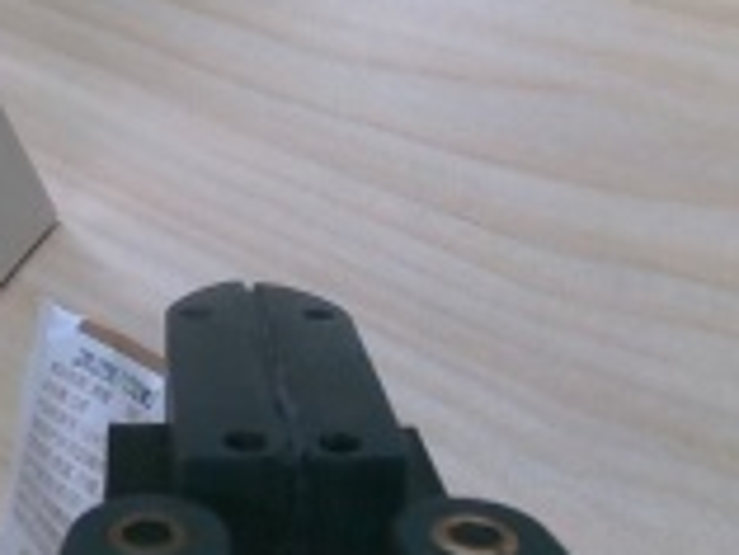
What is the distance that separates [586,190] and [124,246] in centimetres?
8.4

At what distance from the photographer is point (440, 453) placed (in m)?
0.165

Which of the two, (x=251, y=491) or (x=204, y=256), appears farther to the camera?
(x=204, y=256)

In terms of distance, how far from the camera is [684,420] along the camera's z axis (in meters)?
0.165

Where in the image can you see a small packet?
[72,439]

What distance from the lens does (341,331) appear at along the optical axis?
0.111m

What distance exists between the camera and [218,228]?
0.193 metres

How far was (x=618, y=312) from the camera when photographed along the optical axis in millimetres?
177

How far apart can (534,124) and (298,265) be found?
52 mm

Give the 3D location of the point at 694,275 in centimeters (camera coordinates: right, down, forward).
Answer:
(5.1, 0.0, 18.0)

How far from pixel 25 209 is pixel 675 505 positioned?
0.121 metres

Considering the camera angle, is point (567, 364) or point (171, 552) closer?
point (171, 552)

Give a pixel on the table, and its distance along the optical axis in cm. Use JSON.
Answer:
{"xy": [694, 101], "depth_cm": 20.1}

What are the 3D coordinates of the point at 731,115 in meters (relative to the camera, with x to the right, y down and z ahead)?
(0.062, -0.028, 0.198)

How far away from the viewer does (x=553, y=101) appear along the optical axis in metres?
0.204

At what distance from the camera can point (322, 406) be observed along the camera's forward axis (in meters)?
0.091

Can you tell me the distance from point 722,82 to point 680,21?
0.017m

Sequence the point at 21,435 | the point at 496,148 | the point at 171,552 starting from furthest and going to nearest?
the point at 496,148
the point at 21,435
the point at 171,552

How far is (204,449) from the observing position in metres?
0.082
